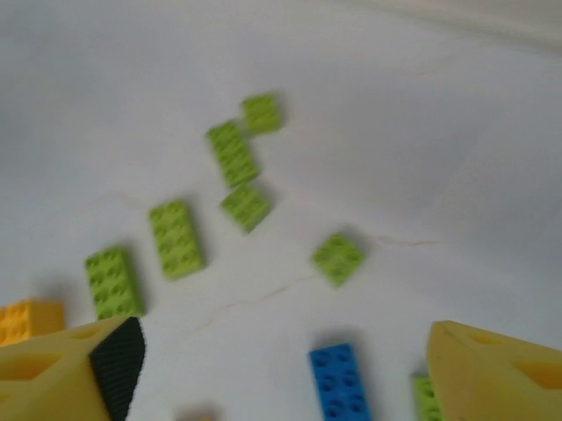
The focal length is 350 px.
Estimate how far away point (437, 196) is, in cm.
29.3
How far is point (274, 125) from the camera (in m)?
0.33
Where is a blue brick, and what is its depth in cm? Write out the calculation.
Position in the image: (341, 381)
Edges: (318, 391), (361, 380)
Size in the image = sqrt((361 - 318)**2 + (391 - 380)**2) = 44 px
Actual size ~ 3.0 cm
Depth = focal length * actual size / size in the image = 350 * 3.0 / 44 = 23.9 cm
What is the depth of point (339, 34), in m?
0.36
